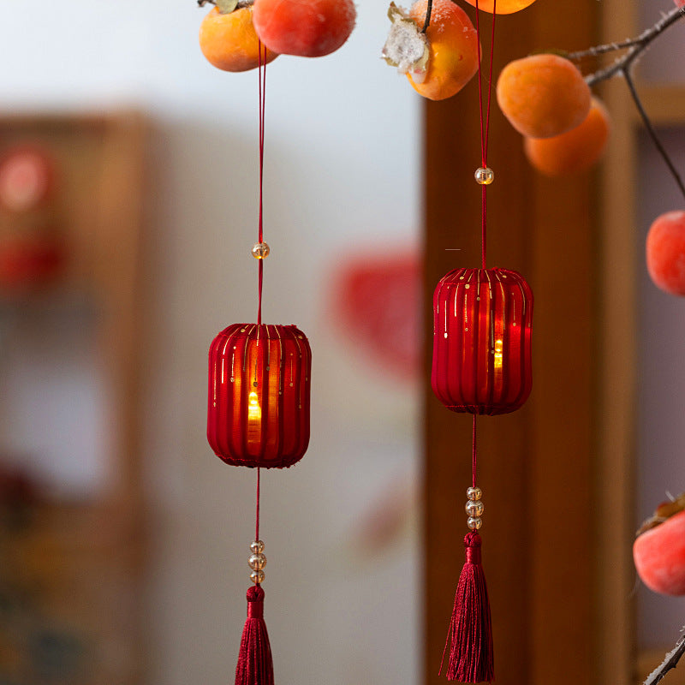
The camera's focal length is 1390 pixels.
Query: Hey, how wide's the frosted persimmon seen at (543, 95) in millimetres? Roughly is fine.
Result: 45
Query: Hey, how wide's the hanging lantern with tassel seen at (482, 341) in millimetres? Roughly is fine.
Result: 46
Query: Judging from the image, how far is the frosted persimmon seen at (543, 95) from the hanging lantern with tassel seen at (482, 341) in millimetres? Roughly is fine.
Result: 122
Query: What depth would a depth sensor at the camera report for the hanging lantern with tassel seen at (482, 341) in millimetres? Roughly is fine.
Result: 681
